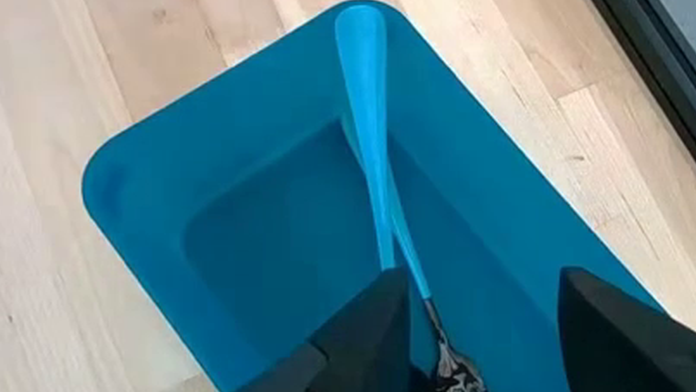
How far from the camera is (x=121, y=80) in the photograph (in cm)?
27.6

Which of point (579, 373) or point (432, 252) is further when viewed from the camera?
point (432, 252)

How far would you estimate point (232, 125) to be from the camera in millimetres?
226

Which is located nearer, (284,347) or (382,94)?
(382,94)

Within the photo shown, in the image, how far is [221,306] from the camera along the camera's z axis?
0.792 feet

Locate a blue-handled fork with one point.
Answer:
(380, 213)

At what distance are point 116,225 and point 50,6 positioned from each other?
0.15 meters

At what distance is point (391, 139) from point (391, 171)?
0.074ft

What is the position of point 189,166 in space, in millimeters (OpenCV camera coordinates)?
(-59, -11, 225)

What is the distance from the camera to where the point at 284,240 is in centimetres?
25.1

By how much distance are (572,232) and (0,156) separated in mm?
240

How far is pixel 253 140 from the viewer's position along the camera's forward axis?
0.793ft

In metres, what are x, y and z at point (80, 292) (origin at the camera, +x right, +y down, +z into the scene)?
(-0.107, 0.040, 0.243)

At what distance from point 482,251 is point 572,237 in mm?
59

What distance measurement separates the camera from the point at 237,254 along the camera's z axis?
0.816 feet

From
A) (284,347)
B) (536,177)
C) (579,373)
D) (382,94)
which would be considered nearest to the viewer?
(579,373)

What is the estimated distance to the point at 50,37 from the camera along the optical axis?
0.925ft

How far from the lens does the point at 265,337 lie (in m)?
0.24
